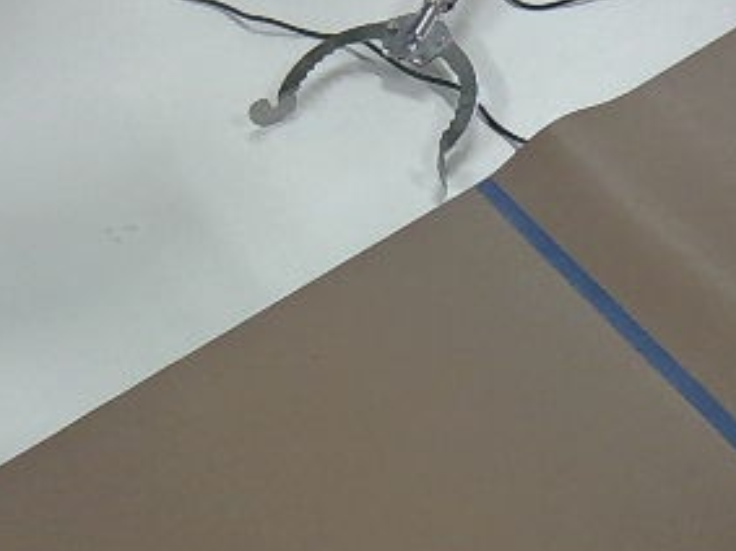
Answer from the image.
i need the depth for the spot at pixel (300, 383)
23.2in
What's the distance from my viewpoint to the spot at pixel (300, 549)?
21.1in
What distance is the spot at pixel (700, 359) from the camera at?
21.9in
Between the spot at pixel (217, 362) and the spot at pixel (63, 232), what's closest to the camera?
the spot at pixel (217, 362)
